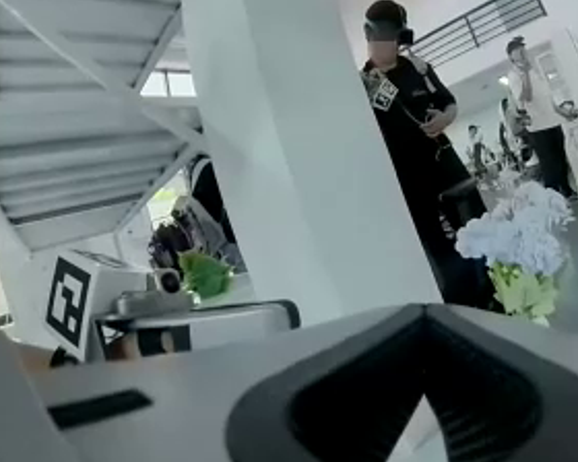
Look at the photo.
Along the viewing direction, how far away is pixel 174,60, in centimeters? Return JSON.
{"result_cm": 487.0}
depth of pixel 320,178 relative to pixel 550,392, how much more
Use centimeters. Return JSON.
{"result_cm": 41.6}
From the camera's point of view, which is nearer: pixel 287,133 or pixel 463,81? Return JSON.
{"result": "pixel 287,133"}
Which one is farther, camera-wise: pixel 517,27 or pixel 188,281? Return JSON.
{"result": "pixel 517,27"}
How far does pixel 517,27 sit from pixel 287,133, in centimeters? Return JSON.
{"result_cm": 566.5}
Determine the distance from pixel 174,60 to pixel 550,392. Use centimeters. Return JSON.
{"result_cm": 586.5}
